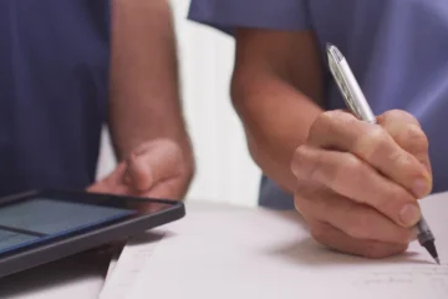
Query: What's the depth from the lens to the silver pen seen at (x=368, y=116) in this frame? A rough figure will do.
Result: I'd say 50cm.
